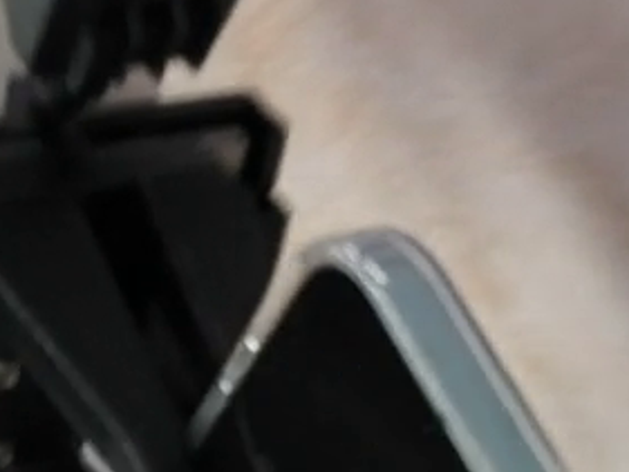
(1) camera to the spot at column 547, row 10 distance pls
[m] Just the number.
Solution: 0.400
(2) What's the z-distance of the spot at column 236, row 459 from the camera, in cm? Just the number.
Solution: 17.0
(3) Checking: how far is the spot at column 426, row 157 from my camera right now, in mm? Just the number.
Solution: 417
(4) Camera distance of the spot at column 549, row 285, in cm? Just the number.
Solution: 34.9
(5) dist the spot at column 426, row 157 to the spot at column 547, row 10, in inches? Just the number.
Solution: 2.7
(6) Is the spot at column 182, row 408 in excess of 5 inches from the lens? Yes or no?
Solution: Yes.
